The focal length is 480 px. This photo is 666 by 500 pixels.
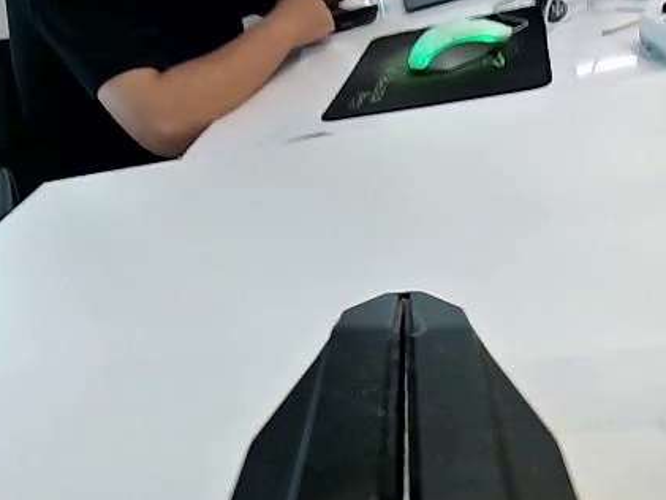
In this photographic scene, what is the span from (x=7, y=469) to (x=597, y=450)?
29.5 cm

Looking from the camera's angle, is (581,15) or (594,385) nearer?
(594,385)

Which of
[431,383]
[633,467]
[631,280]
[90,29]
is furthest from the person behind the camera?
[90,29]

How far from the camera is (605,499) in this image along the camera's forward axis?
0.159 meters

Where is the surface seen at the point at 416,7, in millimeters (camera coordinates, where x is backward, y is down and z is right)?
(-774, -387, 136)

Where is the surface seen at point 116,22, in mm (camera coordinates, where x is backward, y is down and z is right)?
(-660, -282, -266)

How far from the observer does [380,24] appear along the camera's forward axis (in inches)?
30.66

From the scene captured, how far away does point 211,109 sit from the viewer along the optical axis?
64.1 cm

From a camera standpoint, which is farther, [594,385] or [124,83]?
[124,83]

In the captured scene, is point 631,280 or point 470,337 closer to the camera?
point 470,337

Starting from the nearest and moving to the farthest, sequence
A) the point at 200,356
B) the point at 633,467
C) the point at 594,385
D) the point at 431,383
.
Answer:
the point at 431,383 < the point at 633,467 < the point at 594,385 < the point at 200,356

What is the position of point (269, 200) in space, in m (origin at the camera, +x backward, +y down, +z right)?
(-0.421, -0.042, -0.052)

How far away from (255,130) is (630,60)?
0.396m

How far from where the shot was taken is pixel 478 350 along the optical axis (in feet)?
0.228

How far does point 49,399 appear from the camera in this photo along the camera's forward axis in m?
0.307

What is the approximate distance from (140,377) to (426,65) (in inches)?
17.23

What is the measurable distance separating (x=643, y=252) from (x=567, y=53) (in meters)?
0.327

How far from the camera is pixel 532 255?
0.270 meters

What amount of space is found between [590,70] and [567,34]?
0.381 feet

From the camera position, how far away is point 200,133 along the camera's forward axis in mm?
639

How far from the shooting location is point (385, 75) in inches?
23.20

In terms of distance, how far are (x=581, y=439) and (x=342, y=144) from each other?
0.347 m

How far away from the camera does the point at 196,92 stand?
63.9cm
